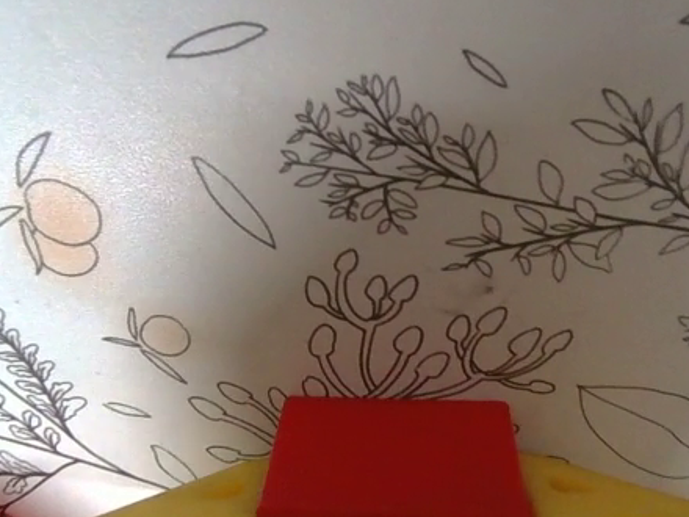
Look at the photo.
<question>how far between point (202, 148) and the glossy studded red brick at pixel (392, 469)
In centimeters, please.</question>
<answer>Straight line: 4.5 centimeters.</answer>
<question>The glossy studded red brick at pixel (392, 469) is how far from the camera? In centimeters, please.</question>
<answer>The glossy studded red brick at pixel (392, 469) sits about 7.6 centimeters away.</answer>
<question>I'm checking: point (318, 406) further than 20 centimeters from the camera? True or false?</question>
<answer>false</answer>
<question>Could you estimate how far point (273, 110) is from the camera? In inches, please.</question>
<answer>Close to 2.7 inches.</answer>
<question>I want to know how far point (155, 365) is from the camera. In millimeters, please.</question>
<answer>Its depth is about 87 millimeters.</answer>
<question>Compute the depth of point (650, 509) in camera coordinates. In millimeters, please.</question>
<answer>I'd say 69 millimeters.</answer>
